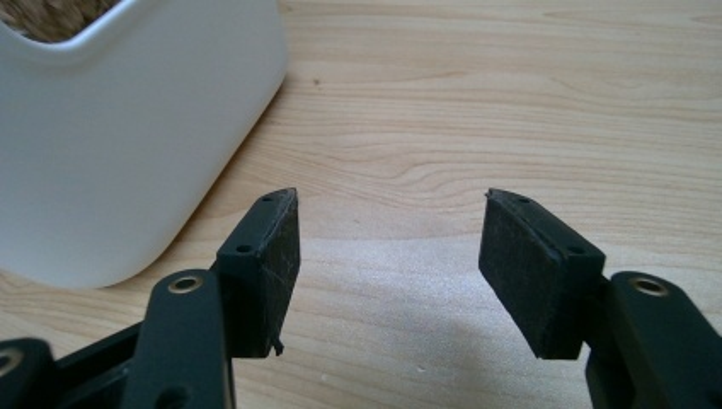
Do you have the bin wall in sight?
yep

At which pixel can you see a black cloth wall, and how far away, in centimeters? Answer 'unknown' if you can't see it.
unknown

Give me the depth of the surface at [583, 246]. Use centimeters. No need to be exact. Tell me briefly.
Around 7 centimetres.

